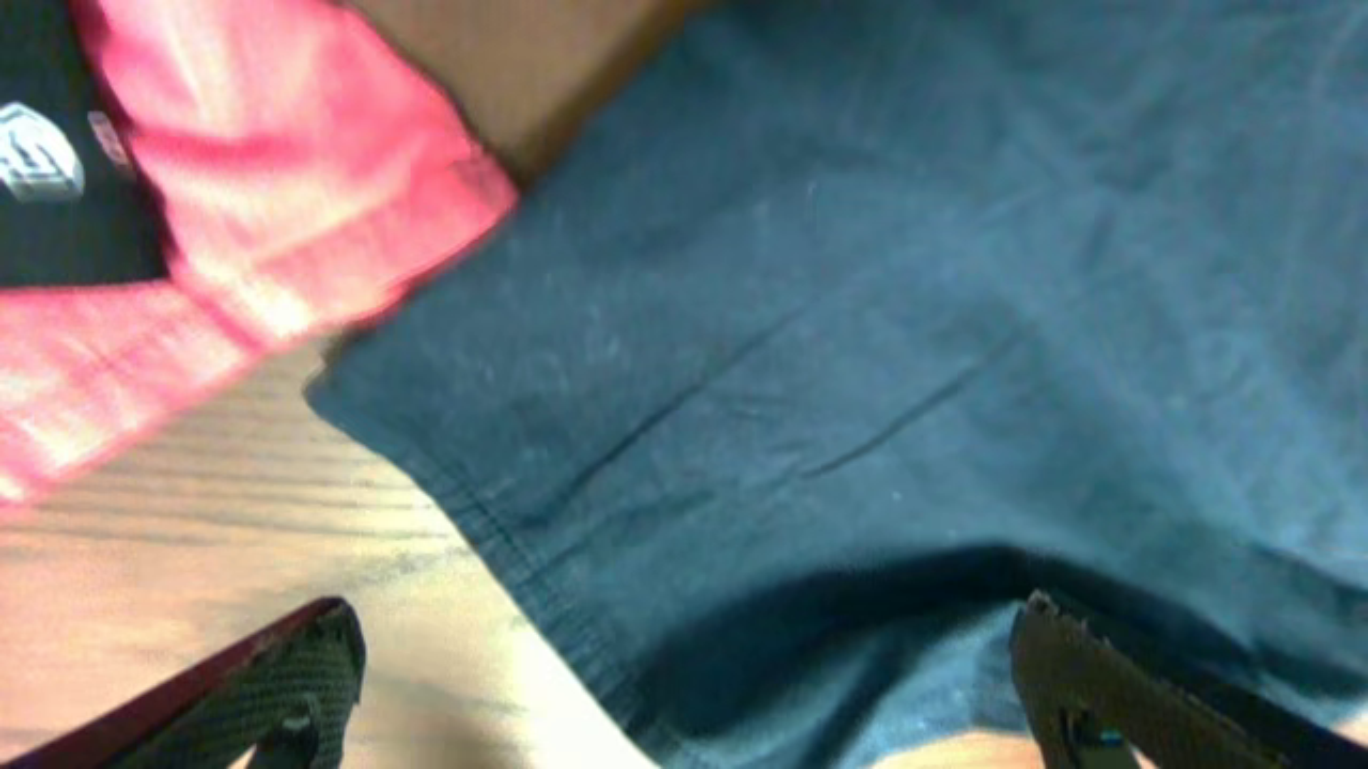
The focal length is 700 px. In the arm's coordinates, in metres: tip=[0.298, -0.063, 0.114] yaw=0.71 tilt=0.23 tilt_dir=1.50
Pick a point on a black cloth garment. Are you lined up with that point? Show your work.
Black cloth garment: pixel (78, 214)
Spot straight below the gripper: (620, 381)
Error right in the image ≈ -0.129 m
Error up in the image ≈ 0.051 m
Image right, in the arm's axes = (cos(yaw), sin(yaw)) = (cos(0.71), sin(0.71)) = (0.758, 0.652)
Image up, in the arm's axes = (-sin(yaw), cos(yaw)) = (-0.652, 0.758)
Move = error right × image right + error up × image up = -0.129 × (0.758, 0.652) + 0.051 × (-0.652, 0.758) = (-0.131, -0.045) m
Target = tip + move = (0.298, -0.063) + (-0.131, -0.045) = (0.167, -0.108) m
Distance to move = √((-0.131)² + (-0.045)²) = 0.139 m
Lined up (within 0.02 m)? 0.139 ≥ 0.02, so no
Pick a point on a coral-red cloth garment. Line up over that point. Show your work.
Coral-red cloth garment: pixel (325, 180)
Spot straight below the gripper: (620, 381)
Error right in the image ≈ -0.075 m
Error up in the image ≈ 0.059 m
Image right, in the arm's axes = (cos(yaw), sin(yaw)) = (cos(0.71), sin(0.71)) = (0.758, 0.652)
Image up, in the arm's axes = (-sin(yaw), cos(yaw)) = (-0.652, 0.758)
Move = error right × image right + error up × image up = -0.075 × (0.758, 0.652) + 0.059 × (-0.652, 0.758) = (-0.095, -0.004) m
Target = tip + move = (0.298, -0.063) + (-0.095, -0.004) = (0.203, -0.067) m
Distance to move = √((-0.095)² + (-0.004)²) = 0.095 m
Lined up before moving (within 0.02 m)? 0.095 ≥ 0.02, so no
